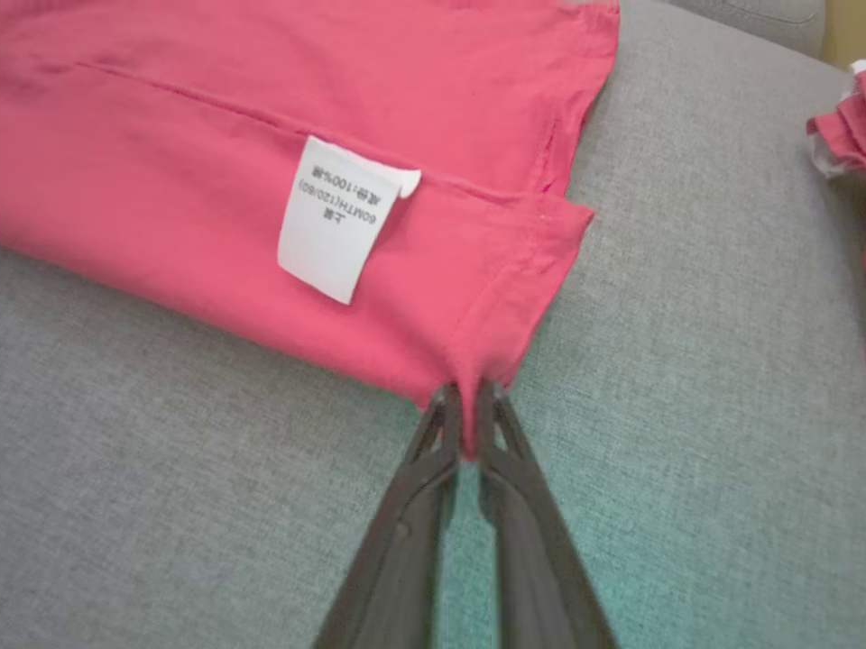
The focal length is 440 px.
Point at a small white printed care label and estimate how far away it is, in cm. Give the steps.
Pixel: (336, 216)
Endpoints: (316, 289), (362, 158)
Size in the image = sqrt((362 - 316)^2 + (289 - 158)^2) = 139 px
Physical size ≈ 3.9 cm
Distance = focal length * physical size / size in the image = 440 * 3.9 / 139 = 12.3 cm
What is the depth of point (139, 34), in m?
0.18
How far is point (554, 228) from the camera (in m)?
0.14
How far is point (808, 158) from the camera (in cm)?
20.5
